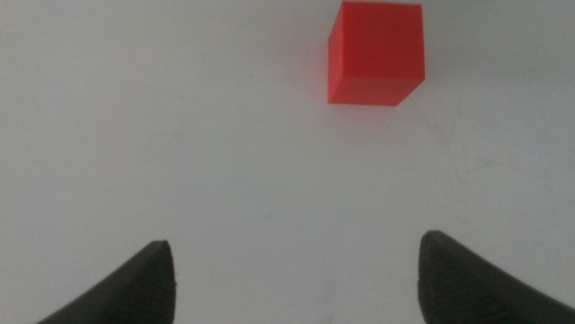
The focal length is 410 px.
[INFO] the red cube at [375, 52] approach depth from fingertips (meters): 0.142
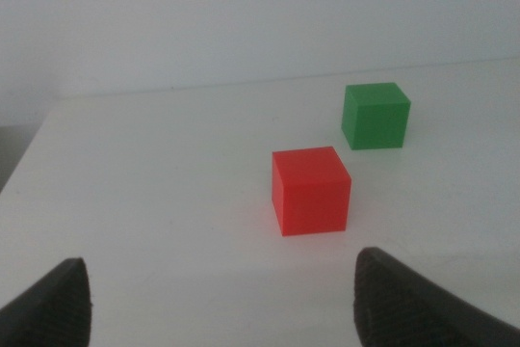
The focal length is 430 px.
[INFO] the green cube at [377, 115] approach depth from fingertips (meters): 0.316
